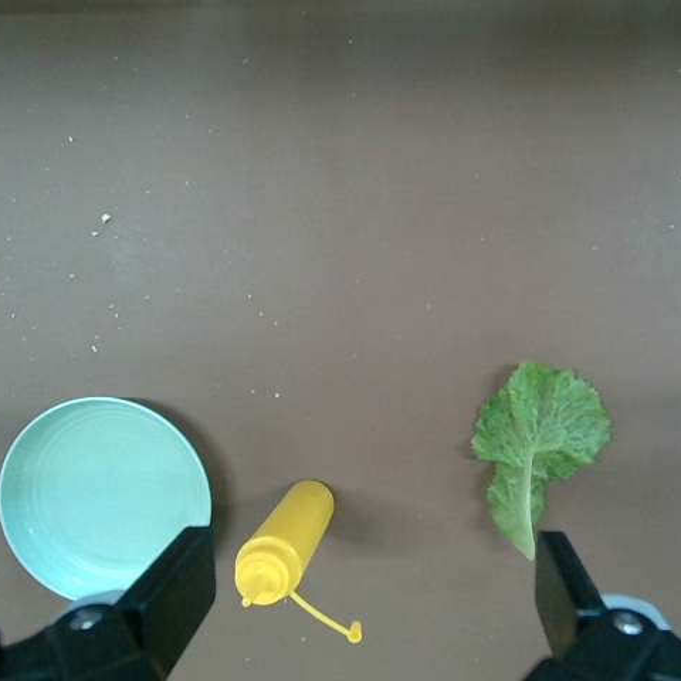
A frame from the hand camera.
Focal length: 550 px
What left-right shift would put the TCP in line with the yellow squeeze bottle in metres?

Left: 0.086 meters

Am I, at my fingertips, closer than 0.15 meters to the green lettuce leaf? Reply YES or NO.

NO

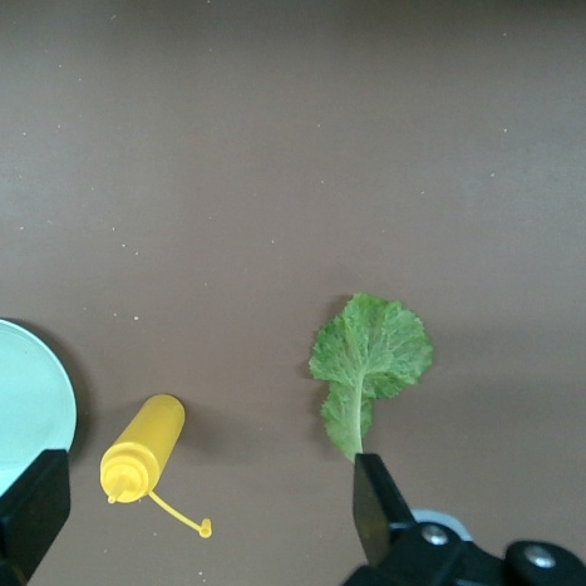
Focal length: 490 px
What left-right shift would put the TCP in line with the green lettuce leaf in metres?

Right: 0.142 meters

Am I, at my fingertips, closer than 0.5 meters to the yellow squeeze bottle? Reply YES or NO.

YES

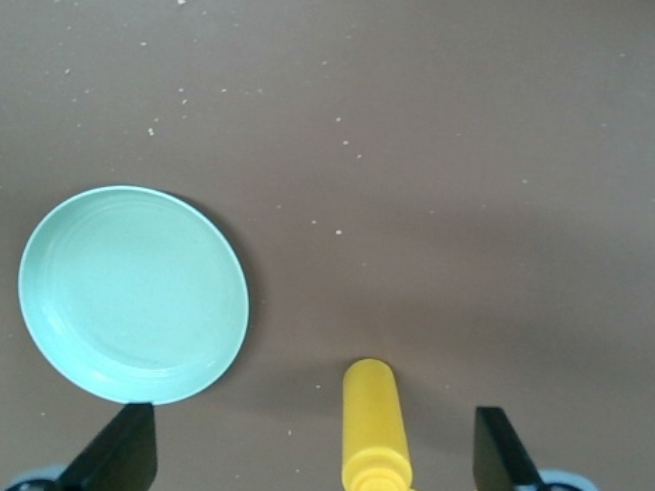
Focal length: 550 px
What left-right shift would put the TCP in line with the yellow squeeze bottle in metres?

Right: 0.025 meters

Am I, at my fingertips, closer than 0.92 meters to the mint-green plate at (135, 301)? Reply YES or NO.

YES

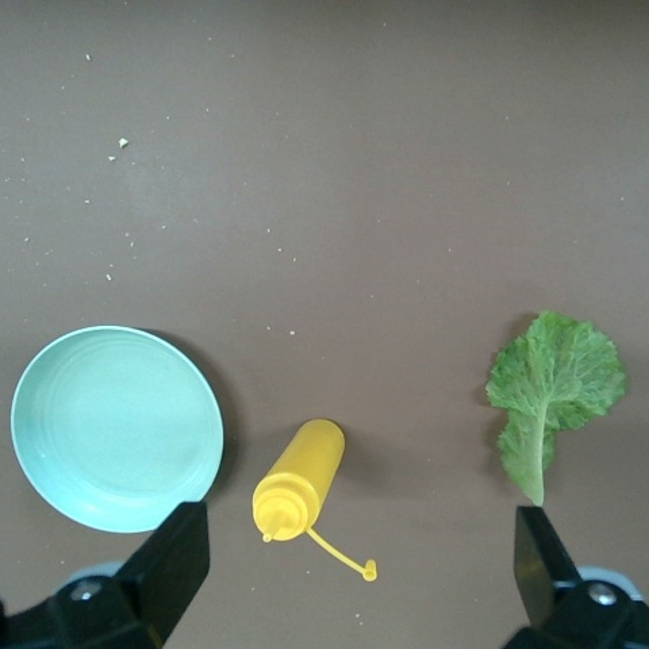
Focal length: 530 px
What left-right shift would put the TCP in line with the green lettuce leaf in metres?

Right: 0.155 meters

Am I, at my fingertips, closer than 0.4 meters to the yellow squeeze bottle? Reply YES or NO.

YES

